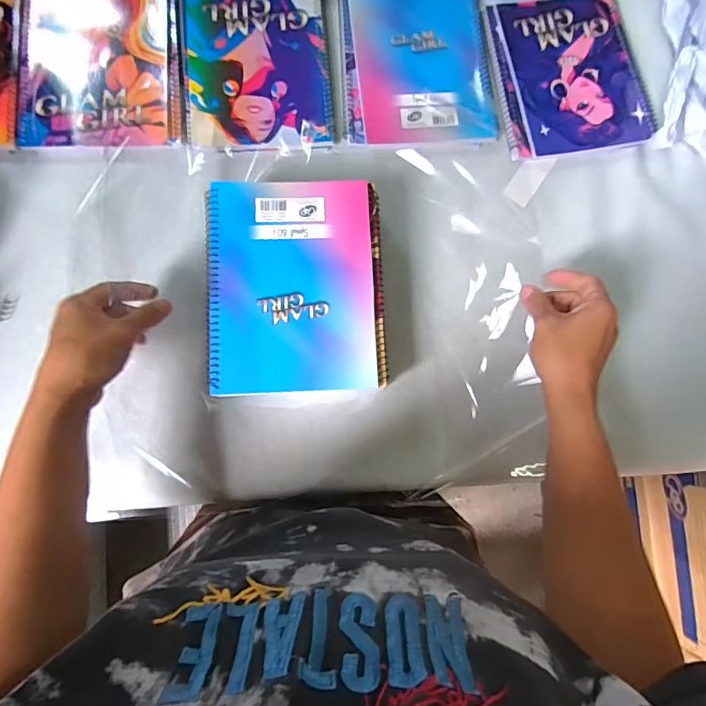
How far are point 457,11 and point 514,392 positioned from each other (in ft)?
1.45

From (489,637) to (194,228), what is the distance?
1.440 ft

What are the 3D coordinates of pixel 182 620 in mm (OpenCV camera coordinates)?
(-79, 125, 217)

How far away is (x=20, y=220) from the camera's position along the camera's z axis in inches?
18.56

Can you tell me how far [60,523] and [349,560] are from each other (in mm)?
207

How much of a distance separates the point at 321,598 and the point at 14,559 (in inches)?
8.22

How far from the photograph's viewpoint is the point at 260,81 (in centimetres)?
50.2

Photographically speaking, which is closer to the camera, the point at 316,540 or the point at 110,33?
the point at 316,540

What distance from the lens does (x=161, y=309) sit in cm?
40.3

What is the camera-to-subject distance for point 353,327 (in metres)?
0.42

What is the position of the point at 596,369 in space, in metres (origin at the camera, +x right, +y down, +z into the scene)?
(0.190, 0.013, 0.353)

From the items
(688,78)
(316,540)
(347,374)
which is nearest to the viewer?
(316,540)

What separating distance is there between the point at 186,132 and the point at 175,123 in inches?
0.58

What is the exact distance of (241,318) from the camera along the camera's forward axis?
41.3cm

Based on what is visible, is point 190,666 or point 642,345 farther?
point 642,345

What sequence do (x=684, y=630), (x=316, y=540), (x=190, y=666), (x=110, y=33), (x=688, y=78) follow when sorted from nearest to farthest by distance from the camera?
1. (x=190, y=666)
2. (x=316, y=540)
3. (x=688, y=78)
4. (x=110, y=33)
5. (x=684, y=630)

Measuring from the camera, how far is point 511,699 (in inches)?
7.31

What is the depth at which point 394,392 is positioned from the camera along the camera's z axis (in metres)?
0.46

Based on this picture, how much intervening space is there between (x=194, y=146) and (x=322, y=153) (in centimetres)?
13.4

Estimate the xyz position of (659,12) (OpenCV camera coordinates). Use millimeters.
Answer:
(366, -405, 536)

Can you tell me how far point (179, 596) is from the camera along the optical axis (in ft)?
0.75

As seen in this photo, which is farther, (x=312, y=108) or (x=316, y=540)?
(x=312, y=108)

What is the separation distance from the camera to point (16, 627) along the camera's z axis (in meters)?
0.29
